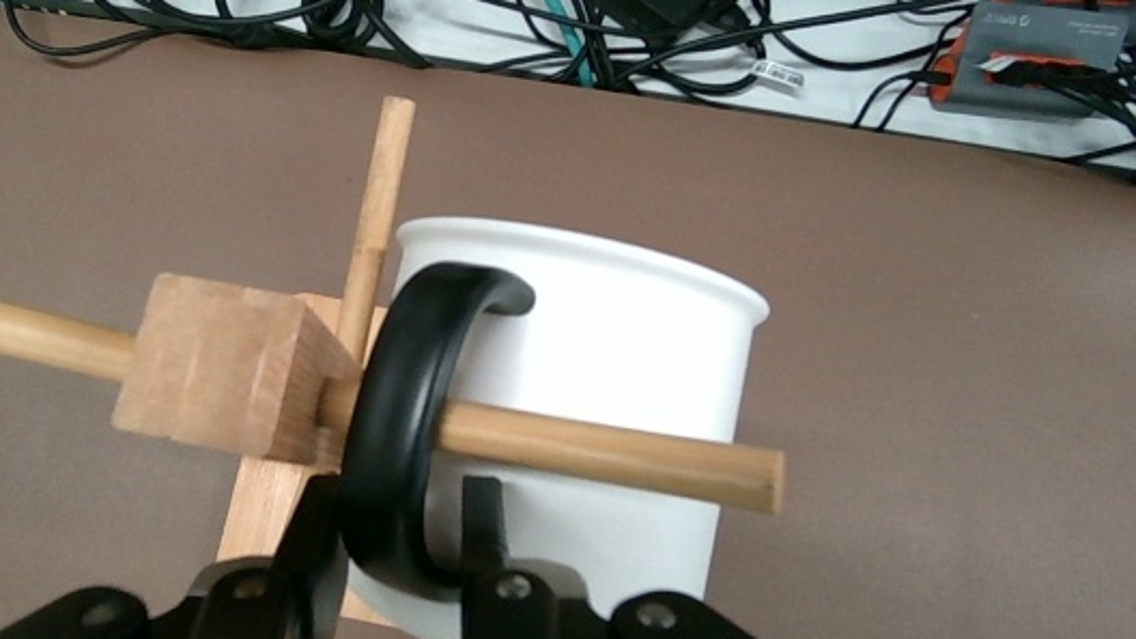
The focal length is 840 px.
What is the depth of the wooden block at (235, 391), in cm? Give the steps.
True span ~ 2.5 cm
Edges: (224, 450), (256, 290)
Apparent span = sqrt((256 - 224)**2 + (450 - 290)**2) = 163 px
Depth = focal length * true span / apparent span = 840 * 2.5 / 163 = 12.9 cm
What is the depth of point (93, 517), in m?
0.44
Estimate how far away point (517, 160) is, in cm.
50.5
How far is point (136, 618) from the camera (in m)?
0.11
